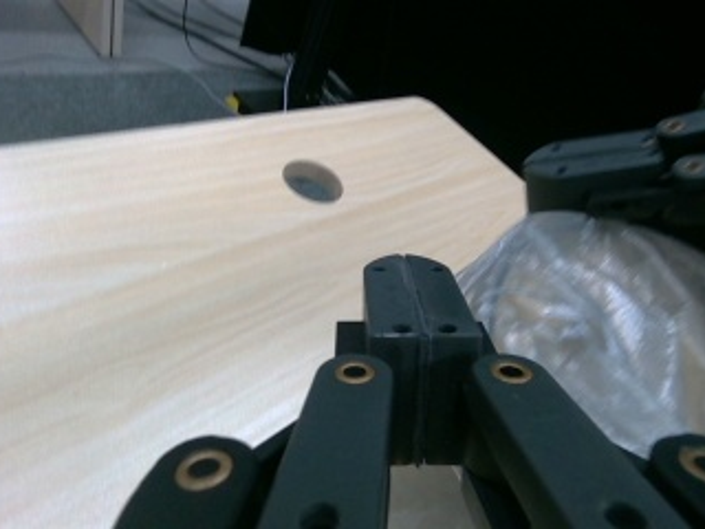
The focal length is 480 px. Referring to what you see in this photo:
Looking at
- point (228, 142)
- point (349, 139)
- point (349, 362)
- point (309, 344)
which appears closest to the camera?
point (349, 362)

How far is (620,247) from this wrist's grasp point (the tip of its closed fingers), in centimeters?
7.8

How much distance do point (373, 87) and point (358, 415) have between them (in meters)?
1.45

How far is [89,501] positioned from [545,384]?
0.20 meters

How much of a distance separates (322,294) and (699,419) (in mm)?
222

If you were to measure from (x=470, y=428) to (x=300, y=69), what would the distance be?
5.117 ft

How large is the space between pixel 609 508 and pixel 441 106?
1285 millimetres

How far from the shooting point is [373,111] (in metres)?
0.50

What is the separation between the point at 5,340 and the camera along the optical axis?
8.60 inches

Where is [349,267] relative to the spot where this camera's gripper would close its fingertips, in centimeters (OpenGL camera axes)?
(-1.5, 0.5, -22.1)

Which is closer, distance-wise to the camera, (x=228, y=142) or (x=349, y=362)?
(x=349, y=362)

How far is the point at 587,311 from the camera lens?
0.417 ft

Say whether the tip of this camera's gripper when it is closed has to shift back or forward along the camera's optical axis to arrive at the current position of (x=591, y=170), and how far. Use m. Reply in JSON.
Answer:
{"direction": "forward", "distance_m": 0.036}

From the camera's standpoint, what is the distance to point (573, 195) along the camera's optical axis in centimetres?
15.4

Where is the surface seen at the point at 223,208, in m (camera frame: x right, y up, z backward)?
(-0.087, 0.038, -0.325)

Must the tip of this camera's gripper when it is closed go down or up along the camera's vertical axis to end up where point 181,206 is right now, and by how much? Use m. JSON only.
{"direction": "up", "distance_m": 0.046}

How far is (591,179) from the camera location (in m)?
0.15

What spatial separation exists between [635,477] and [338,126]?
434 mm

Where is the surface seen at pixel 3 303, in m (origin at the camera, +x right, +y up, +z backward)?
(-0.165, -0.018, -0.229)

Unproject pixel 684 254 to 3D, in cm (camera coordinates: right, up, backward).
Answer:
(10.5, 0.3, -14.7)

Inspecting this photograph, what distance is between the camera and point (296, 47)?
1.51 metres

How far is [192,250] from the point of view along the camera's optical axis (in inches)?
11.49

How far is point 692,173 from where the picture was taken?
0.14 meters

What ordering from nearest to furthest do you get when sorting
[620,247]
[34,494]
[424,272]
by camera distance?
1. [424,272]
2. [620,247]
3. [34,494]

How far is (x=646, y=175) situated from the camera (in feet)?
0.47

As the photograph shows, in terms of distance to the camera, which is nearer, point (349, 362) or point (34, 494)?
point (349, 362)

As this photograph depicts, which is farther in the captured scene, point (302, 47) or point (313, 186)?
point (302, 47)
